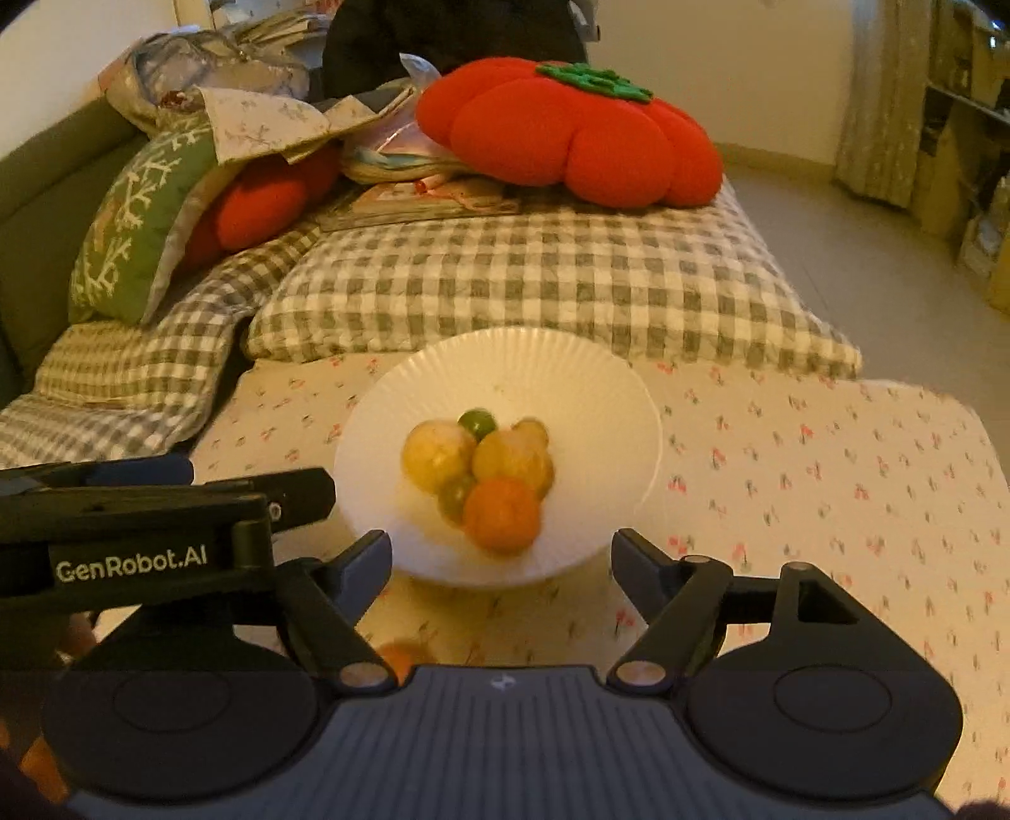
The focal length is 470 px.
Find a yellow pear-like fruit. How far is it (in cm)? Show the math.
Pixel: (512, 461)
Endpoints: (476, 449), (553, 470)
Size in pixels = sqrt((553 - 476)^2 + (470 - 449)^2) = 80 px
True size ≈ 4.7 cm
Depth = focal length * true size / size in pixels = 470 * 4.7 / 80 = 27.6 cm
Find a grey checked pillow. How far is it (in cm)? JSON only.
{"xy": [537, 284], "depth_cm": 38.9}
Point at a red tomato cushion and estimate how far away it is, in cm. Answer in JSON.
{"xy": [569, 127], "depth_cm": 38.4}
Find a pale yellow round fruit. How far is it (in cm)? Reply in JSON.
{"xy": [439, 456], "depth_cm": 28.6}
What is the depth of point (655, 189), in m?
0.41
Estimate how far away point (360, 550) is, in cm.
11.3
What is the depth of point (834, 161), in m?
1.56
